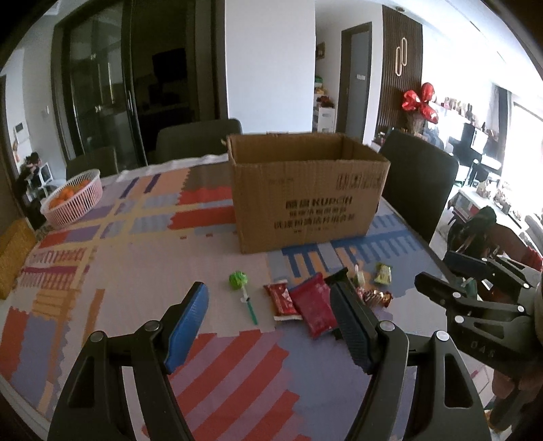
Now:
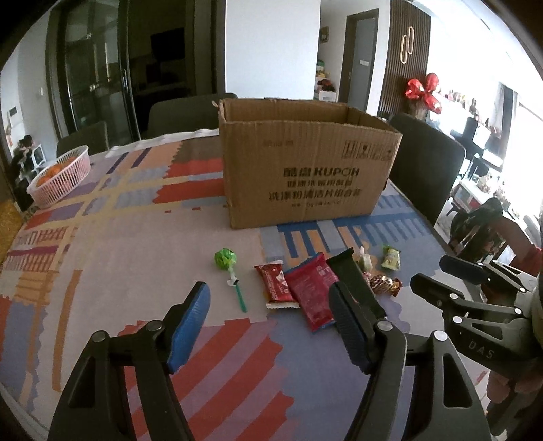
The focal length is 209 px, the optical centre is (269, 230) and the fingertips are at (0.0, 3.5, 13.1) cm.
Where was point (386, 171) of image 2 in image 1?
[377, 196]
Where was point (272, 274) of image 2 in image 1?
[278, 292]
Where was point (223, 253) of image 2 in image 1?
[236, 275]
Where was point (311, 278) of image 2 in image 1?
[311, 294]
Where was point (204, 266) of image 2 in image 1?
[220, 287]
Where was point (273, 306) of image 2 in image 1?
[280, 318]
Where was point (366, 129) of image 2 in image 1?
[356, 162]
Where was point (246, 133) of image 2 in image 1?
[253, 173]
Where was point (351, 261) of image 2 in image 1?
[346, 278]
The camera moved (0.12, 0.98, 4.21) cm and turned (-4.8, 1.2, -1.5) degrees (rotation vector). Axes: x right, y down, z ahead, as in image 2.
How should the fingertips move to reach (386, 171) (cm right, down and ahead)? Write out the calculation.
Same point in image 1: (377, 196)
Lens distortion: too large to triangulate
Estimated depth ~ 25.5 cm
Right of the camera ~ 16.7 cm
Down from the camera ~ -8.4 cm
From the fingertips = (right, down, depth) - fingertips = (16.7, -8.4, 25.5) - (0.0, 3.5, 13.1) = (16.7, -11.9, 12.4) cm
Between the fingers? no
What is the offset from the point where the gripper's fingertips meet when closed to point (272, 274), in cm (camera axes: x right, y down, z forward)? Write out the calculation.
Same point in image 1: (278, 292)
Lens distortion: small
Corrected for the turn = (278, 292) rotated by (4.8, -1.2, 1.5) degrees = (272, 273)
Parallax in y = 273 - 274 = -1 px, too small to triangulate
Estimated depth ~ 21.8 cm
Right of the camera = (x - centre x) * depth / focal length = (272 - 269) * 21.8 / 209 = 0.3 cm
Down from the camera = (y - centre y) * depth / focal length = (274 - 230) * 21.8 / 209 = 4.6 cm
From the fingertips = (right, down, depth) - fingertips = (0.3, 4.6, 21.8) - (0.0, 3.5, 13.1) = (0.3, 1.1, 8.7) cm
Between the fingers? no
